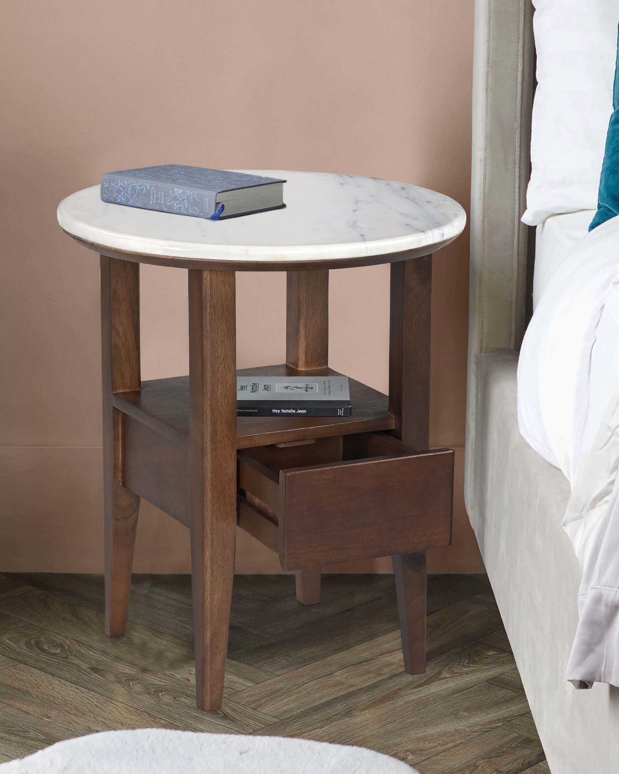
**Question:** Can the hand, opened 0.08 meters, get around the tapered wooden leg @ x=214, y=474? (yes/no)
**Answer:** Yes

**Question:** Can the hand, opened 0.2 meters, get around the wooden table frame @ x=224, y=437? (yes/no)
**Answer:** No

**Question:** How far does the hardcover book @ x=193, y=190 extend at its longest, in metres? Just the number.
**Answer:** 0.20

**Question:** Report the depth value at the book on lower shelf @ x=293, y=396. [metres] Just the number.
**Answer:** 1.62

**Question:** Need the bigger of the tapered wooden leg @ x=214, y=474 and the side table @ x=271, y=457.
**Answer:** side table

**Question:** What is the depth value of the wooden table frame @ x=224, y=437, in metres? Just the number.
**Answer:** 1.50

